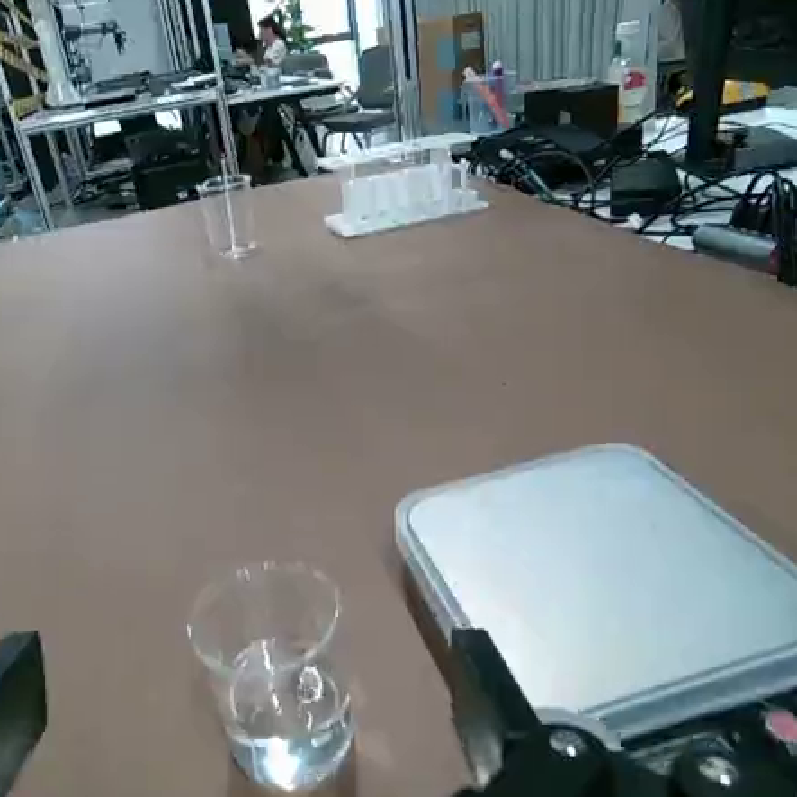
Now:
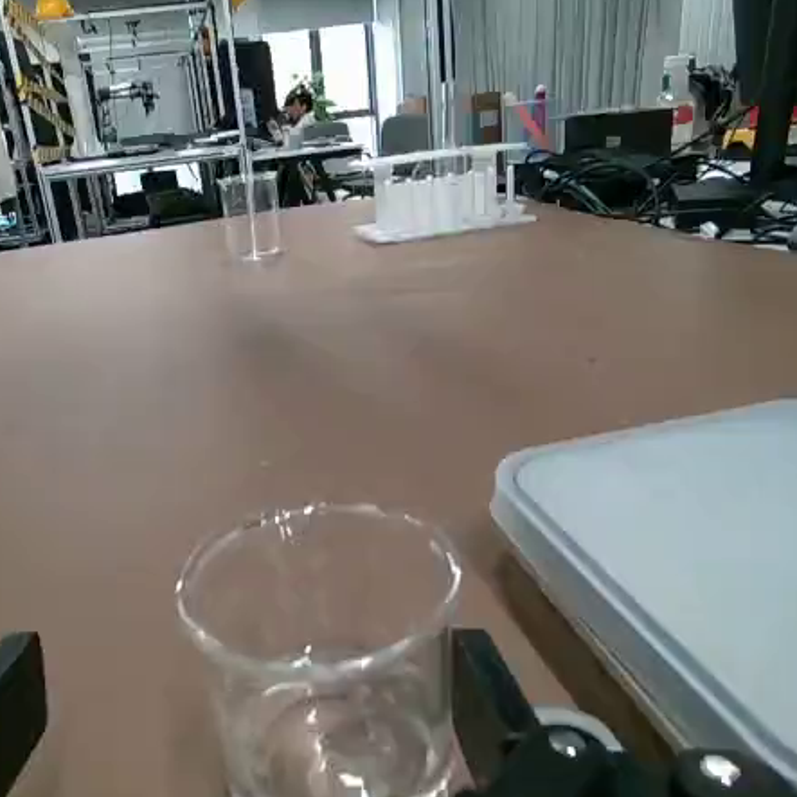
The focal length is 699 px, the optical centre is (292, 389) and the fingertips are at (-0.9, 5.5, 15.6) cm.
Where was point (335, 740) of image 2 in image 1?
[287, 695]
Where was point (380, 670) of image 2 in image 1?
[305, 663]
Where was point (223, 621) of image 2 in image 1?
[214, 639]
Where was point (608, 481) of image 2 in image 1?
[470, 519]
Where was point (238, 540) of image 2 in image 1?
[220, 594]
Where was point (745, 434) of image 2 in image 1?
[573, 478]
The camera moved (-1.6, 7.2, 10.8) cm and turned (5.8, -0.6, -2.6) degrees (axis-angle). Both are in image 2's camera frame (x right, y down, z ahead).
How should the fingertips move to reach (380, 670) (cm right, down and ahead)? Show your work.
In image 1: (305, 663)
Lens distortion: small
Without the rotation = (305, 663) rotated by (-5.8, 0.6, 2.6) degrees = (298, 749)
Parallax in x = 298 − 380 = -82 px
Pixels from centre = 298 − 292 = 6 px
Depth = (focal length × move right − pixels from centre × move ahead) ÷ parallax = (699 × (-1.6) − 6 × 10.8) ÷ (-82) = (-1118.4 − 64.8) ÷ (-82) = -1183.2 ÷ (-82) = 14.4 cm
Right of the camera = (x − centre x) × depth ÷ focal length = (380 − 292) × 14.4 ÷ 699 = 1.8 cm
Down from the camera = (y − centre y) × depth ÷ focal length = (670 − 389) × 14.4 ÷ 699 = 5.8 cm
Offset = (right, down, depth) − fingertips = (1.8, 5.8, 14.4) − (-0.9, 5.5, 15.6) = (2.7, 0.3, -1.2) cm
Between the fingers? maybe
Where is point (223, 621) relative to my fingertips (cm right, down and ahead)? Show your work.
In image 1: (214, 639)
Lens distortion: small
Without the rotation = (214, 639) rotated by (-5.8, 0.6, 2.6) degrees = (205, 718)
Parallax in y = 718 − 621 = 97 px
Pixels from centre = 718 − 389 = 329 px
Depth = (focal length × move down − pixels from centre × move ahead) ÷ parallax = (699 × 7.2 − 329 × 10.8) ÷ 97 = (5032.8 − 3553.2) ÷ 97 = 1479.6 ÷ 97 = 15.3 cm
Right of the camera = (x − centre x) × depth ÷ focal length = (223 − 292) × 15.3 ÷ 699 = -1.5 cm
Down from the camera = (y − centre y) × depth ÷ focal length = (621 − 389) × 15.3 ÷ 699 = 5.1 cm
Offset = (right, down, depth) − fingertips = (-1.5, 5.1, 15.3) − (-0.9, 5.5, 15.6) = (-0.6, -0.4, -0.3) cm
Between the fingers? yes
